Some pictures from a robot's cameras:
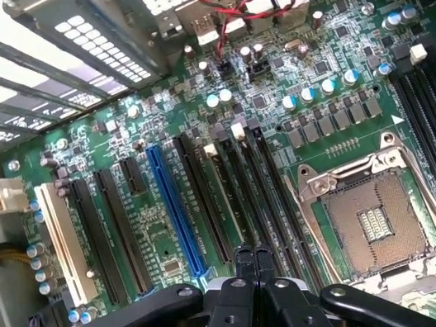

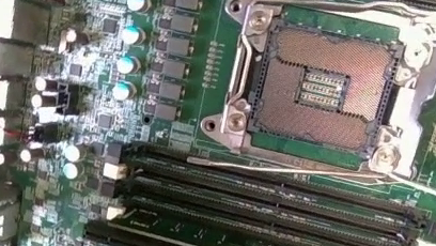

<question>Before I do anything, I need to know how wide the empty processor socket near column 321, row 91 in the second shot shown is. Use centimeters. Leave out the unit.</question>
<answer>5.6</answer>
